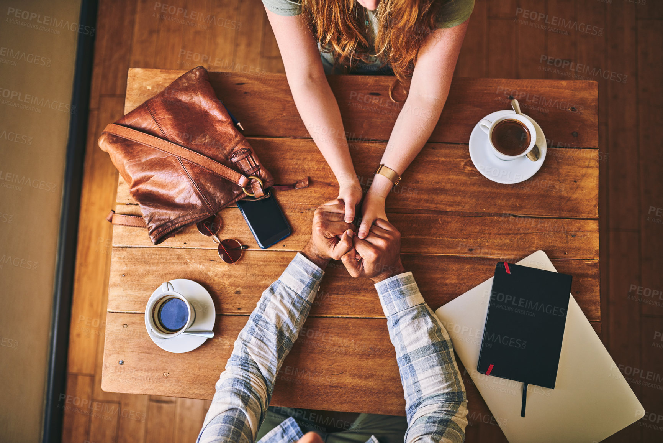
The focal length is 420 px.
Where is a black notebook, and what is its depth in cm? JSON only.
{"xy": [524, 325], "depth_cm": 73.6}
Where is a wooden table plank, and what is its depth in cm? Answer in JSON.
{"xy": [301, 376], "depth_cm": 74.6}
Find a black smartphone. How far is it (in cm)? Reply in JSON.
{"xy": [264, 220], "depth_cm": 77.7}
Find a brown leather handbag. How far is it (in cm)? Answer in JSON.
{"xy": [182, 158], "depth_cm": 74.5}
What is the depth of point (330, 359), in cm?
74.7
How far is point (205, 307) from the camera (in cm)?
76.1
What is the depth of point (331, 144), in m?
0.767
